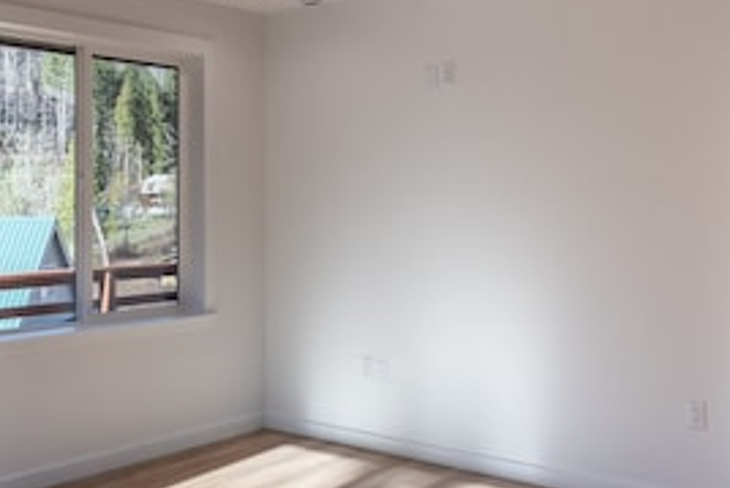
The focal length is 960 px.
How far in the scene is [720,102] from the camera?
4.34 meters

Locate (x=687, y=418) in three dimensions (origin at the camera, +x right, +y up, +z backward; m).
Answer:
(1.38, -0.76, -4.48)

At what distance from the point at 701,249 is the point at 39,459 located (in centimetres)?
315

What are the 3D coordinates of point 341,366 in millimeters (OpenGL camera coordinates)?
(-149, -699, -5541)

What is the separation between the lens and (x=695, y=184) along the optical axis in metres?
4.42

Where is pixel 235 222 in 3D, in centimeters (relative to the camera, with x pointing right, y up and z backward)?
(-77, 13, -560)

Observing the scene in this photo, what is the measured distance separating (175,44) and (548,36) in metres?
1.92

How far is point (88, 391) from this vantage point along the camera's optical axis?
4.69m

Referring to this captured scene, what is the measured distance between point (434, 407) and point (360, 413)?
485 millimetres

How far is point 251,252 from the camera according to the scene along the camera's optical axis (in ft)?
18.8

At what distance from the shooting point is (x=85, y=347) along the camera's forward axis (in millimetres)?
4670

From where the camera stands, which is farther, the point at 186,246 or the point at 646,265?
the point at 186,246

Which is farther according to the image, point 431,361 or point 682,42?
point 431,361

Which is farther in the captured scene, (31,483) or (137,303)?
(137,303)

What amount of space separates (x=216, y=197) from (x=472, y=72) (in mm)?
1579

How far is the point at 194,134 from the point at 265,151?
50cm

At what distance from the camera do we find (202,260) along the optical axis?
543 cm

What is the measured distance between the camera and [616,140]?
4.60 metres

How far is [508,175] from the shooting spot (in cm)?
490

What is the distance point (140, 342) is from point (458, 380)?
65.8 inches

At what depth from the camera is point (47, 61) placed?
4.66m
